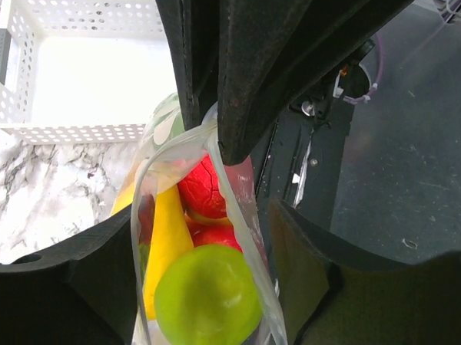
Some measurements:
Tell me which is farther from the gripper's fingertips, the food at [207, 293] or the white basket at [86, 78]. Answer: white basket
Would the bag at [170, 152] need to travel left to come in line with the gripper, which stays still? Answer: No
Camera-relative depth: does the food move closer or farther to get to the bag at [170, 152]? Answer: closer
Against the white basket at [86, 78], is the bag at [170, 152] down or up in the picture? Answer: down
